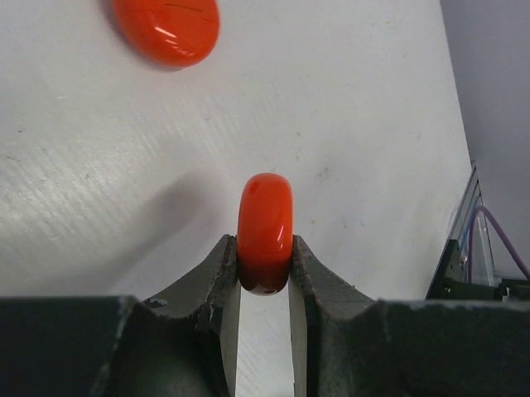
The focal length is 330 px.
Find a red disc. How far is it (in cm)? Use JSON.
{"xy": [266, 208], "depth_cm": 11.6}
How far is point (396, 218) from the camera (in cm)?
33.7
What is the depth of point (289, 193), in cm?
12.4
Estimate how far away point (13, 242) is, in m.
0.11
